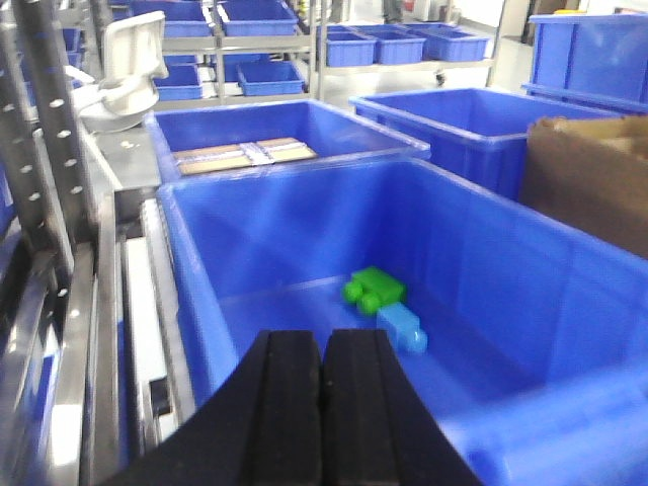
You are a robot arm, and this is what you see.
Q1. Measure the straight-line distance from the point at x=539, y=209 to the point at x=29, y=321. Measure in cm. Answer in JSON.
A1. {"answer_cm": 68.6}

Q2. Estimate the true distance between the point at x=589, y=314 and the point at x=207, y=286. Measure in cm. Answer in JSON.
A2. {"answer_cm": 30.9}

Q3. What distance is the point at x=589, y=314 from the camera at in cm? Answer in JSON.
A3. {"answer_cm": 42.0}

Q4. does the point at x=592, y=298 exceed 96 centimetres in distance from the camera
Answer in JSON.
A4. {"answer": false}

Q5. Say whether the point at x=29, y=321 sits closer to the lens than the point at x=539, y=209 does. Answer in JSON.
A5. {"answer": true}

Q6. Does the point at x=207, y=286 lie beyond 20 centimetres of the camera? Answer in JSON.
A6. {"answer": true}

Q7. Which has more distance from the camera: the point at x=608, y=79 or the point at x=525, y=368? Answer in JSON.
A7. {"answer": "point at x=608, y=79"}

